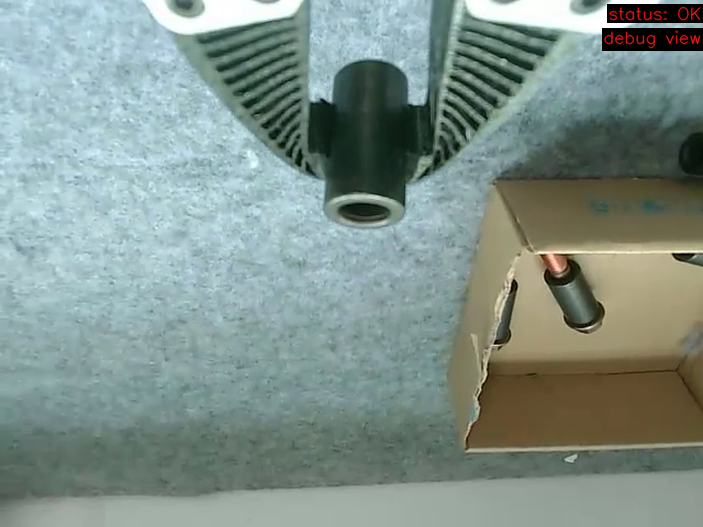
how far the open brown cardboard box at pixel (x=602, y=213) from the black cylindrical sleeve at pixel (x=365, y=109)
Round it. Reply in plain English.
The estimated distance from the black cylindrical sleeve at pixel (x=365, y=109) to the open brown cardboard box at pixel (x=602, y=213) is 0.15 meters.
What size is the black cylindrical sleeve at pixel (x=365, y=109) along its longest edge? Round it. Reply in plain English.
The real-world length of the black cylindrical sleeve at pixel (x=365, y=109) comes to approximately 0.04 meters.
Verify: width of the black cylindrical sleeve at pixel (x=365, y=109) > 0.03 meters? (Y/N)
N
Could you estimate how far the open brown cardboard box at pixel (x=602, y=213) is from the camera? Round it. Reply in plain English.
The open brown cardboard box at pixel (x=602, y=213) appears at a camera distance of 0.21 meters.
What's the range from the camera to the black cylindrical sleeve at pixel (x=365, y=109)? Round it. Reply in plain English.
The depth at the black cylindrical sleeve at pixel (x=365, y=109) is 0.11 meters.
